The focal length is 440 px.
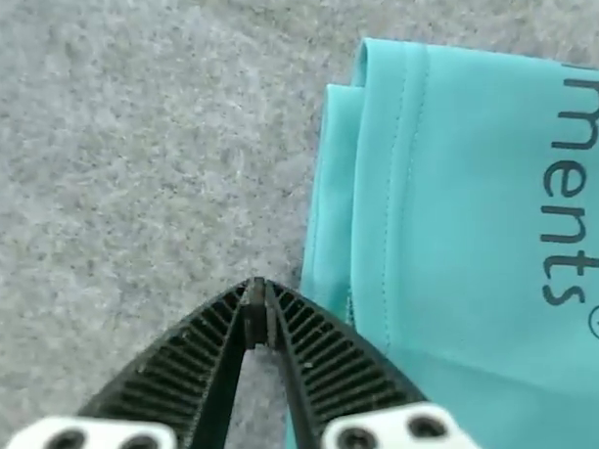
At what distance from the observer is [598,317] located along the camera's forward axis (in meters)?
0.128

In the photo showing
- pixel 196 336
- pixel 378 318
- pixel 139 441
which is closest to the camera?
pixel 139 441

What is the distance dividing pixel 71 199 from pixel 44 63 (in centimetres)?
4.4

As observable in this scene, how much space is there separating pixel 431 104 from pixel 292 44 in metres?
0.048

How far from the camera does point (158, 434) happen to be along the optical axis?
0.072 m

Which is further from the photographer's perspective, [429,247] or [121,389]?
[429,247]

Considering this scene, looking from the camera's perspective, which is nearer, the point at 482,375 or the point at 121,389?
the point at 121,389

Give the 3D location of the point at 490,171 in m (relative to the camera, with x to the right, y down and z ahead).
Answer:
(0.053, -0.015, 0.127)

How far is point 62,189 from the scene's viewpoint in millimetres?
135

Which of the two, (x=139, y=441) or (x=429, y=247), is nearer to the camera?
(x=139, y=441)

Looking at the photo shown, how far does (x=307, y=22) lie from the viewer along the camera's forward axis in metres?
0.140

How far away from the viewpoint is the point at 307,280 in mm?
129

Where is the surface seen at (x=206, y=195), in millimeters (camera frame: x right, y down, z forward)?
(-29, -9, 137)

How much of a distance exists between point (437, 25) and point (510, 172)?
5.2 cm

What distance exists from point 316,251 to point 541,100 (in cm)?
7.5

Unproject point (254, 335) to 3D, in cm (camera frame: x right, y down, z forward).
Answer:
(-1.2, 2.9, 11.7)

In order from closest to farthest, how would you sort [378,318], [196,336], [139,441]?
[139,441]
[196,336]
[378,318]

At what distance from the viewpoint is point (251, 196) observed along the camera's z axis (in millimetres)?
137

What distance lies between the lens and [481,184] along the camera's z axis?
0.126 m

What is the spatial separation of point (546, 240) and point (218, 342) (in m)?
0.094

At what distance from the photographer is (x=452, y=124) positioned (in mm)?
125

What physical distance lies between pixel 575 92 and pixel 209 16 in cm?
10.9

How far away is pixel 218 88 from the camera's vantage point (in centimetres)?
13.8
